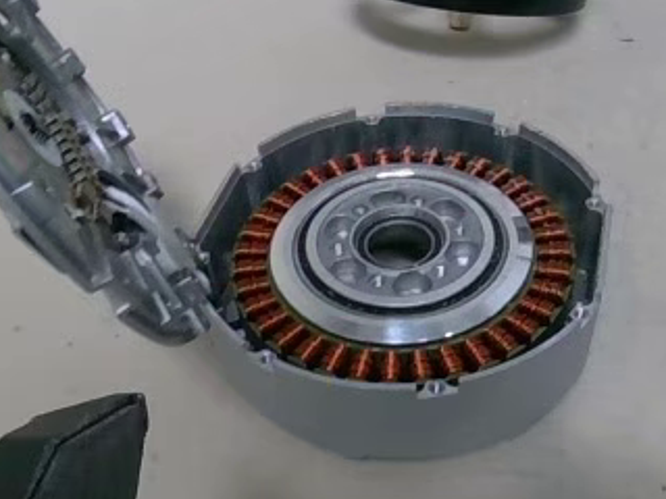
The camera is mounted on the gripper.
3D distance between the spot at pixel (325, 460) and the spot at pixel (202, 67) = 0.139 metres.
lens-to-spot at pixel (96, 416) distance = 0.088 metres.
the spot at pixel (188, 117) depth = 0.230 metres.
